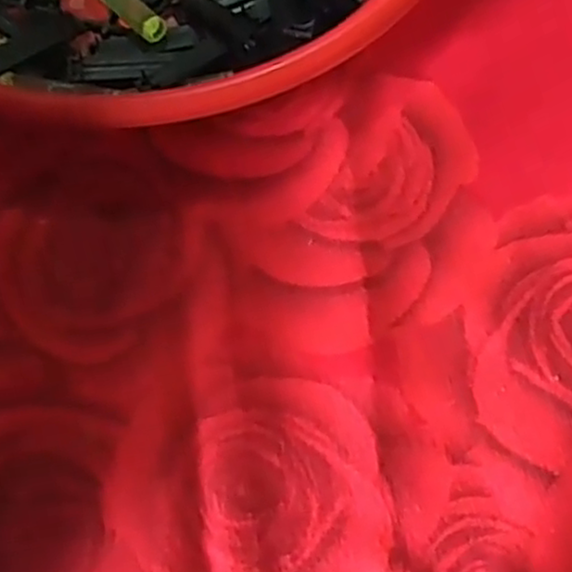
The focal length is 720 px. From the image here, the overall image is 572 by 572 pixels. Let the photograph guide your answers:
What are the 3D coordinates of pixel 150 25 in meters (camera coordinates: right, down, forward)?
(-0.050, -0.096, 0.267)

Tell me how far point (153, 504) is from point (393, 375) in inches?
3.14

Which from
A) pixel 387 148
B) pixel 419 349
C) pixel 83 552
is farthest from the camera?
pixel 387 148

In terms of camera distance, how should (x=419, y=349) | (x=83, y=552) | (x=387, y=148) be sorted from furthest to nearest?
(x=387, y=148) → (x=419, y=349) → (x=83, y=552)

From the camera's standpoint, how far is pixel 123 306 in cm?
23.1

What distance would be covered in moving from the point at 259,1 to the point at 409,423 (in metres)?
0.164

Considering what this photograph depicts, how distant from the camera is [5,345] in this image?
0.223 metres

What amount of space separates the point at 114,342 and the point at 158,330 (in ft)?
0.045

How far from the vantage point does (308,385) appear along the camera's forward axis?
22.1 centimetres

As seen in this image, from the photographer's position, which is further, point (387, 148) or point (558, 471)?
point (387, 148)

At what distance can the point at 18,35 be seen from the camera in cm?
26.3

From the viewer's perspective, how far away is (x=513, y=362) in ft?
0.730

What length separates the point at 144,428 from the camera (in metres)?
0.215

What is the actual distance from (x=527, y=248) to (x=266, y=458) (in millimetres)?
109

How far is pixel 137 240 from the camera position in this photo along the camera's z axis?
241mm

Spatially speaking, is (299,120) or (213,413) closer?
(213,413)

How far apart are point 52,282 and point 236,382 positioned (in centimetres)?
6.9

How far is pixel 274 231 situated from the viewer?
242 mm

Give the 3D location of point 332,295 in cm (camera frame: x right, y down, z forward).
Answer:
(1.5, 0.3, 23.1)

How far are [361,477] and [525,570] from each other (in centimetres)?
5.1

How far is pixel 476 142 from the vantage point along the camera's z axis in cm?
25.2

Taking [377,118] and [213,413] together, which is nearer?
[213,413]

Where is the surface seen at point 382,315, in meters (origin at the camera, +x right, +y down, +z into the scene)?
(0.030, 0.009, 0.228)
